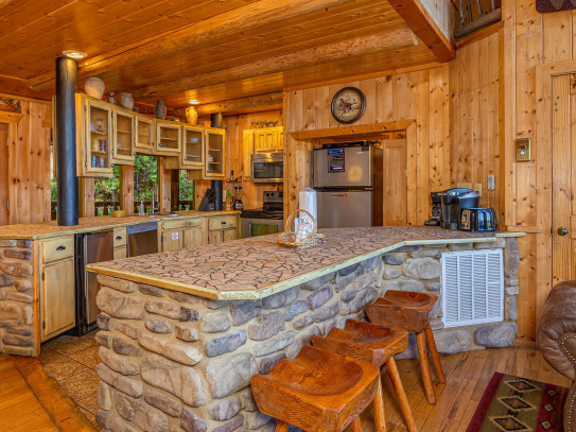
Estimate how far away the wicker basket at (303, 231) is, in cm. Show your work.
Endpoints: (277, 237), (323, 237)
Actual size ≈ 27.2 cm
Size in the image = 323 − 277 = 46 px
Focal length ≈ 410 px
Distance = focal length × actual size ÷ size in the image = 410 × 27.2 ÷ 46 = 242.4 cm
